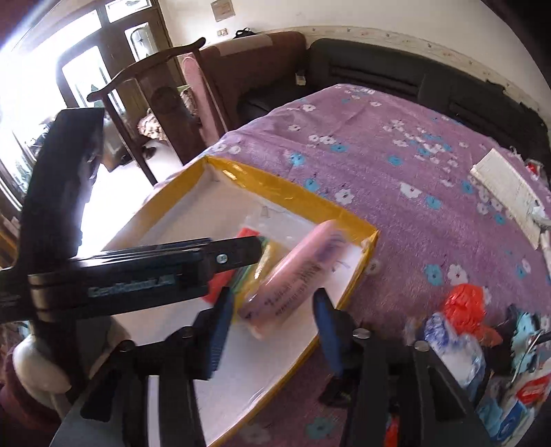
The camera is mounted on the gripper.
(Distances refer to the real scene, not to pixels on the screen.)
Q: What is the direct line distance between pixel column 387, row 196 and pixel column 128, row 302?
A: About 25.1 cm, straight-line.
Q: Are the camera and pixel column 160, row 366 less than 10 cm apart? Yes or no?
A: yes
Q: How far is pixel column 160, row 366 away from pixel column 256, row 384?
A: Estimated: 10.7 cm.
Q: How far are pixel column 100, row 239 and pixel column 163, row 146 from each other?
A: Around 129.6 cm.
Q: depth check: pixel column 387, row 196 vs pixel column 110, row 224, which is farther
A: The more distant is pixel column 110, row 224.
